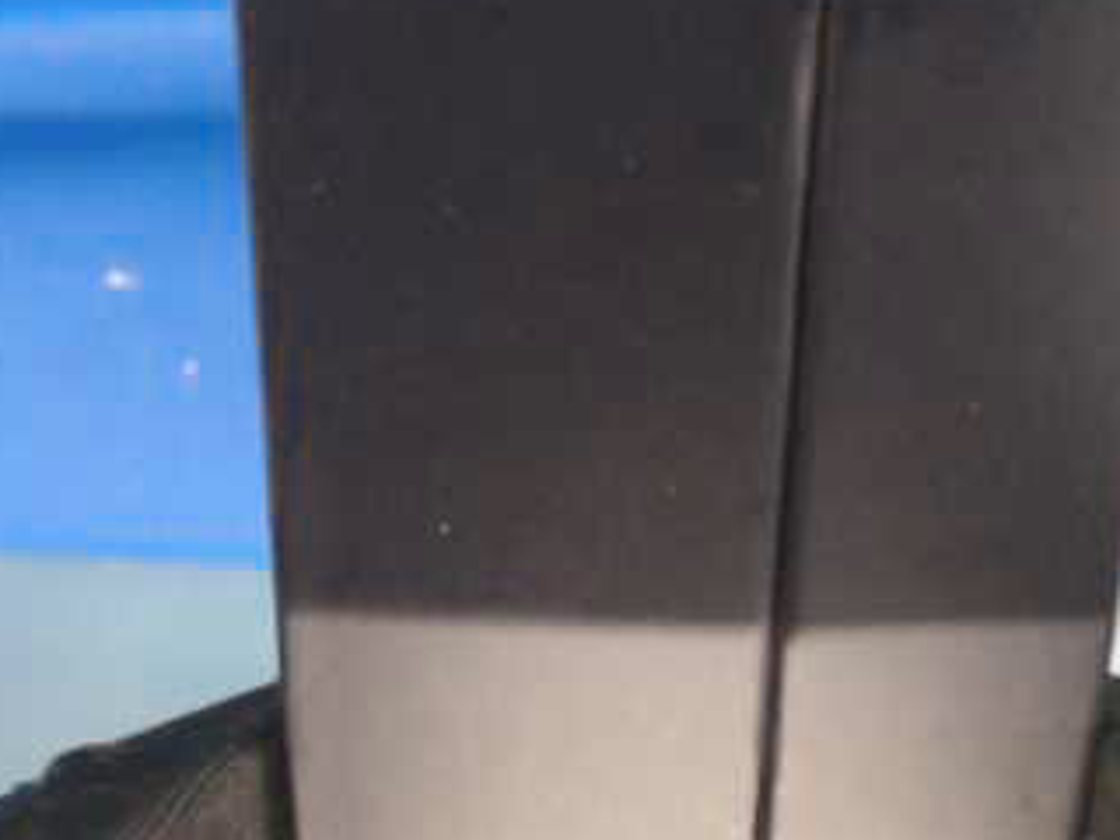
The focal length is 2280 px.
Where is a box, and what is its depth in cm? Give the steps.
Pixel: (705, 488)
Edge pixels: (281, 596), (1118, 596)
Apparent size = 1118 − 281 = 837 px
True size ≈ 5.1 cm
Depth = focal length × true size / apparent size = 2280 × 5.1 / 837 = 13.9 cm
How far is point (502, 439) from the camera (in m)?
0.132
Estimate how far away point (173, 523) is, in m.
0.352
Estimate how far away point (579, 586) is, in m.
0.137
